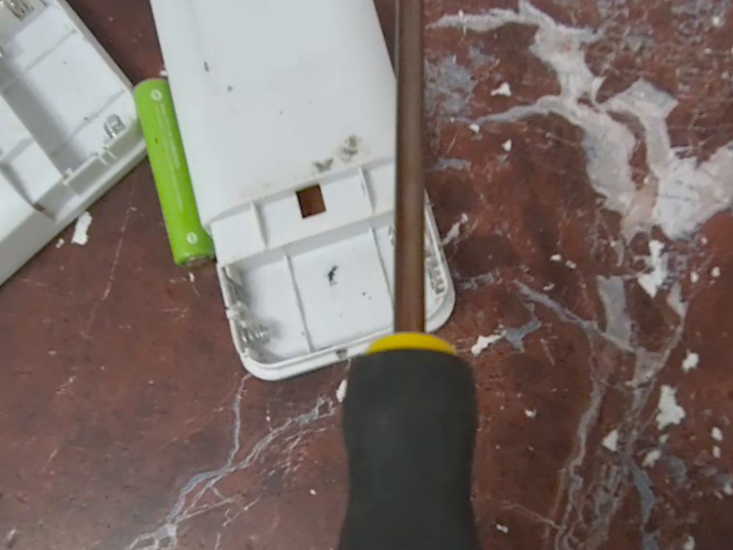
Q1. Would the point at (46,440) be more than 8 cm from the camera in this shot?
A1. yep

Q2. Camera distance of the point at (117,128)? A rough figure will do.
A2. 18 cm

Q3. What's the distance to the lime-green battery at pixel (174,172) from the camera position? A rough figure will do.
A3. 17 cm

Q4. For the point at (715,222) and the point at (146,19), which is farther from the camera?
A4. the point at (146,19)

